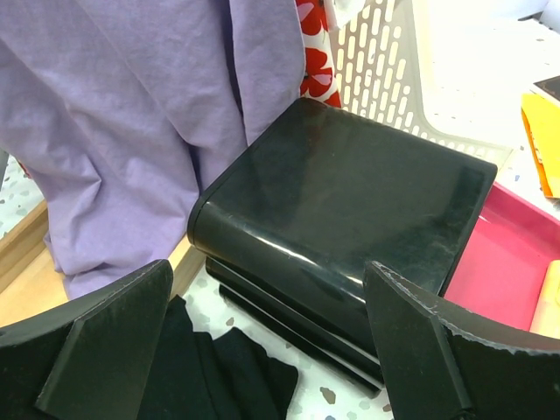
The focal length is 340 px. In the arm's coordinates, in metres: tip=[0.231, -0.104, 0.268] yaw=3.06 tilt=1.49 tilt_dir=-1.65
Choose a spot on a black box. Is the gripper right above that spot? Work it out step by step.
Black box: pixel (350, 201)
Where the gripper would land: (297, 381)
Gap right in the picture ≈ 0.053 m
Gap up in the picture ≈ 0.094 m
Picture right, in the arm's axes = (cos(yaw), sin(yaw)) = (cos(3.06), sin(3.06)) = (-0.997, 0.082)
Picture up, in the arm's axes = (-sin(yaw), cos(yaw)) = (-0.082, -0.997)
Move = gap right · picture right + gap up · picture up = 0.053 · (-0.997, 0.082) + 0.094 · (-0.082, -0.997) = (-0.061, -0.089) m
New position = tip + move = (0.231, -0.104) + (-0.061, -0.089) = (0.170, -0.193) m
Distance to move = √((-0.061)² + (-0.089)²) = 0.108 m
Lined up (within 0.02 m)? 0.108 ≥ 0.02, so no
